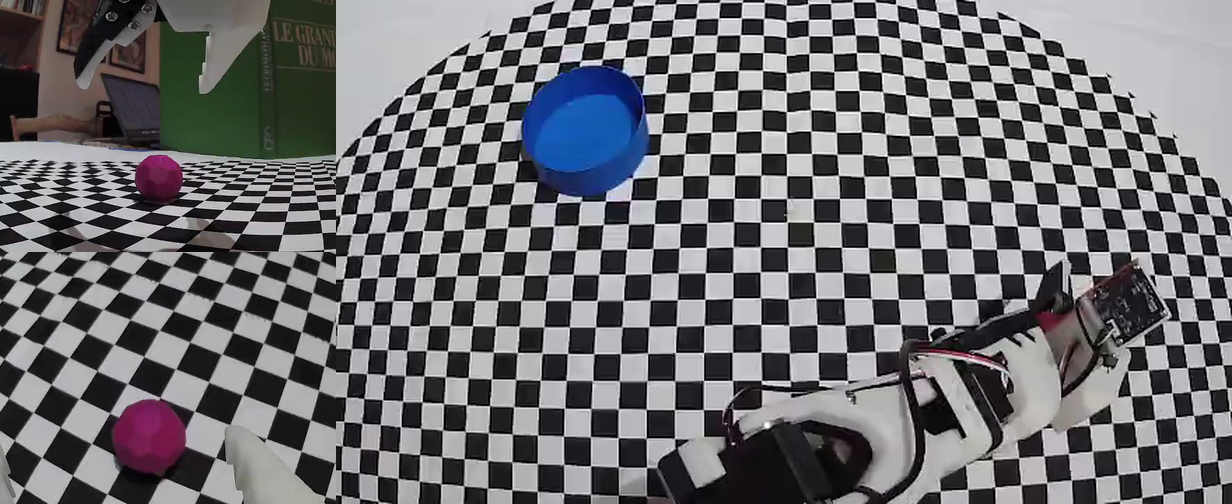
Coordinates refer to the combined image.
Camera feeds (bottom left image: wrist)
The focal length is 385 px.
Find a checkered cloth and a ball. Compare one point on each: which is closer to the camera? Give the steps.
Checkered cloth: at (151, 312), depth ~ 23.6 cm
Ball: at (149, 436), depth ~ 15.8 cm
Comparison: 15.8 < 23.6
Answer: ball
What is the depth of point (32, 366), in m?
0.21
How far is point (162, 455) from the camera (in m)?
0.16
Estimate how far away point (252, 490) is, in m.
0.09
